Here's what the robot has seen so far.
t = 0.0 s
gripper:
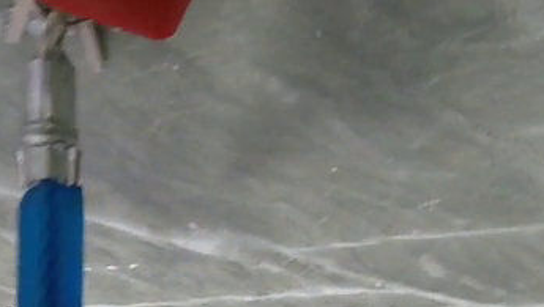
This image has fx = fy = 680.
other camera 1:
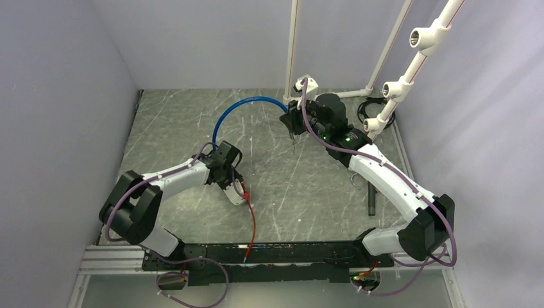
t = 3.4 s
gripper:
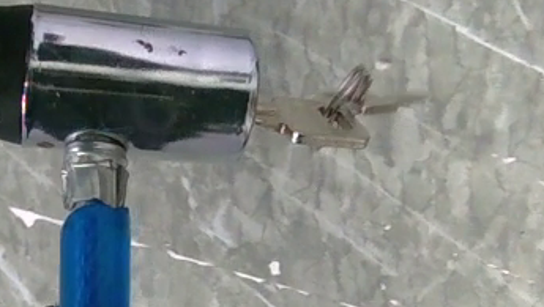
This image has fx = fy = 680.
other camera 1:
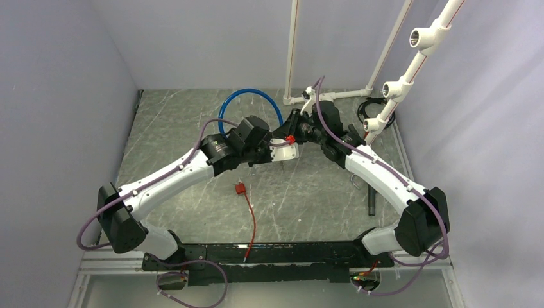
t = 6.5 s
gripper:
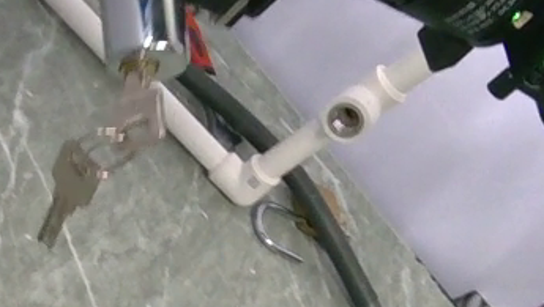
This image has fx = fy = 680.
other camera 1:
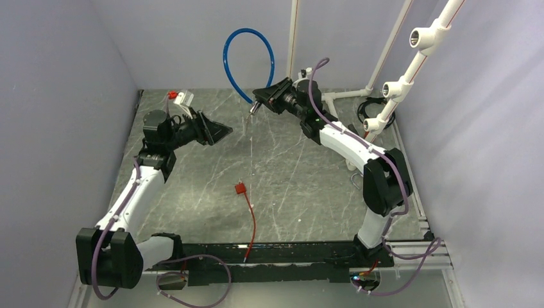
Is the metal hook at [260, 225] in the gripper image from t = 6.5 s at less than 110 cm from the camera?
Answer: Yep
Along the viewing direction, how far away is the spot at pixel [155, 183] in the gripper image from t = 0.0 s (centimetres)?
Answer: 16.3 cm
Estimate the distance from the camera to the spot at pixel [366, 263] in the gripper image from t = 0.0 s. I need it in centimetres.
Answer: 16.9 cm
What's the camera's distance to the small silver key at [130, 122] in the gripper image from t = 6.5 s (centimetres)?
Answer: 19.1 cm
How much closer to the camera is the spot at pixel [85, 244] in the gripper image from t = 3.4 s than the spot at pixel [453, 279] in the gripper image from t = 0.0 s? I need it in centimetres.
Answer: 5.1 cm
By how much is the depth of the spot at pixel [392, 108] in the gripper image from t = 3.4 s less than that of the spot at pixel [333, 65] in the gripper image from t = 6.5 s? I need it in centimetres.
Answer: 53.7 cm
